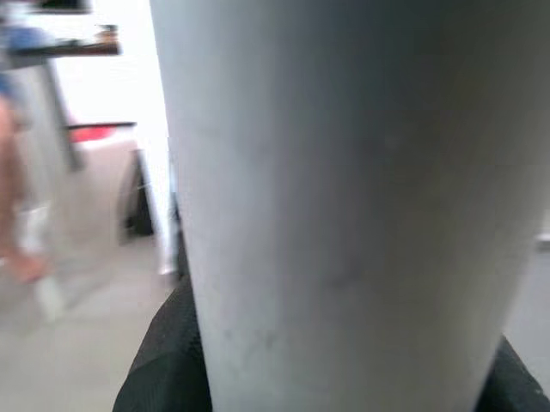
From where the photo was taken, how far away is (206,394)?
6.8 centimetres

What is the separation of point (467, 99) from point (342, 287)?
3.0 centimetres

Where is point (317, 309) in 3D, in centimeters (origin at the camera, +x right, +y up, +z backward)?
(0.6, -1.6, -5.4)

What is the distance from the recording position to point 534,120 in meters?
0.046

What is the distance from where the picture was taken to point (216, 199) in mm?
53

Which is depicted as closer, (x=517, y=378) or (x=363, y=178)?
(x=363, y=178)

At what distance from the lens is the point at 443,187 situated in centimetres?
4.6

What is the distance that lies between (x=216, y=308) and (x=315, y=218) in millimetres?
28

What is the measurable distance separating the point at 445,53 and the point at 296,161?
0.022 meters

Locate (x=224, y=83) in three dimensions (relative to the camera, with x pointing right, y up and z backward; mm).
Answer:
(-7, 16, -46)

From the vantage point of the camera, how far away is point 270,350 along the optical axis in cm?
6.0

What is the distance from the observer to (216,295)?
6.1 cm

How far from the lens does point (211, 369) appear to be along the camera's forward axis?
68 millimetres

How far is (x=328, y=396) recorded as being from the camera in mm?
62

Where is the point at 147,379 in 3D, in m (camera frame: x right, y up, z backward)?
(-0.023, -0.031, -0.061)

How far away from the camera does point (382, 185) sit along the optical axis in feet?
0.150

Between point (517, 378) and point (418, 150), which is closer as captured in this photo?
point (418, 150)

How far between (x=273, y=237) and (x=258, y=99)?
0.064 feet
